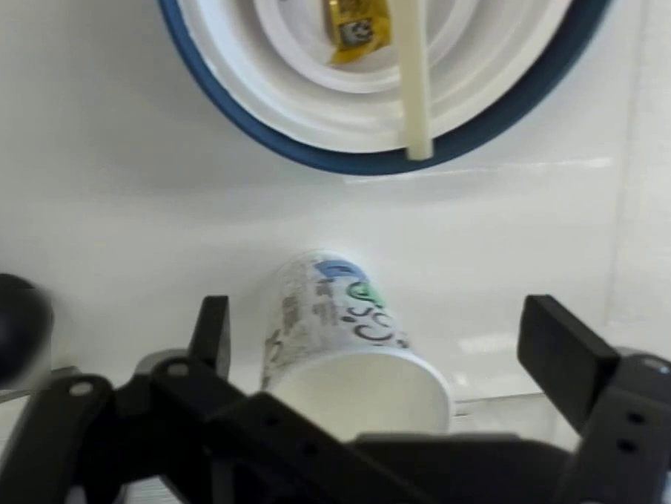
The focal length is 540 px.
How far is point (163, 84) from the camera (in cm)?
27.2
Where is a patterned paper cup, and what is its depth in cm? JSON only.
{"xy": [346, 372], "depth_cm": 22.5}
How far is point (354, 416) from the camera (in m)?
0.242
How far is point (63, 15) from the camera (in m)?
0.256
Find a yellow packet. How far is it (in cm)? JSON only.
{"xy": [359, 14], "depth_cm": 22.9}
